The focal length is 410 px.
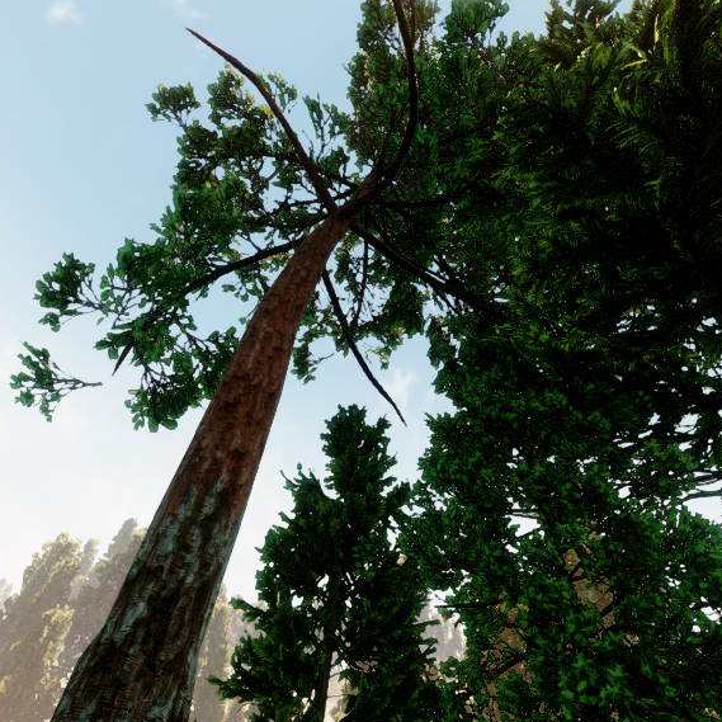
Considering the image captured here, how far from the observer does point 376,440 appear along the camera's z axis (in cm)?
1516

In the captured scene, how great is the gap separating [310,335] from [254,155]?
10.3 meters

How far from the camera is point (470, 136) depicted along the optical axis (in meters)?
21.7

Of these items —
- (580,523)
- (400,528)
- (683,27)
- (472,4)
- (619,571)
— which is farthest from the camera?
(472,4)

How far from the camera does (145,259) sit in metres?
11.2

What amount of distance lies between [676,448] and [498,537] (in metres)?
5.30

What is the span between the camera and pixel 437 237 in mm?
21695

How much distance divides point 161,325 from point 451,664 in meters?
14.4

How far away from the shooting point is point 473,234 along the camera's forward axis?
20.0m

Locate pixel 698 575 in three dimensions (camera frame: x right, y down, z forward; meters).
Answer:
(6.53, 4.14, 7.60)

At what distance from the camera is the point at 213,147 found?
937 inches

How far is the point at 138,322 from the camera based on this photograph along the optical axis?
38.4 feet

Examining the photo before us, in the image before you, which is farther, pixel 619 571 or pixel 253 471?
pixel 619 571

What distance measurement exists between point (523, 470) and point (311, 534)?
231 inches

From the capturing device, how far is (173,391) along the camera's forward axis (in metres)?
15.6

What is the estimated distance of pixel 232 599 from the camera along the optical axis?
10.6 meters

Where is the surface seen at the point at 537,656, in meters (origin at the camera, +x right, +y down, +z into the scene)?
(3.38, 5.64, 7.63)

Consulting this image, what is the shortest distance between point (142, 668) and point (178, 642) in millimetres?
408

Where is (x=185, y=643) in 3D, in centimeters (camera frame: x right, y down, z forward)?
(-185, 301, 439)

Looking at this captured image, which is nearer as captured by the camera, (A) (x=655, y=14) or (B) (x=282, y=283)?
(B) (x=282, y=283)

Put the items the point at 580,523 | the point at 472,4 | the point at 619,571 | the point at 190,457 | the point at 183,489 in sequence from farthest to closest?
the point at 472,4 > the point at 580,523 > the point at 619,571 > the point at 190,457 > the point at 183,489

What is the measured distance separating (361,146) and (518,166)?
24.7m

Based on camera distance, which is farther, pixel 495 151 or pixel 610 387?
pixel 495 151
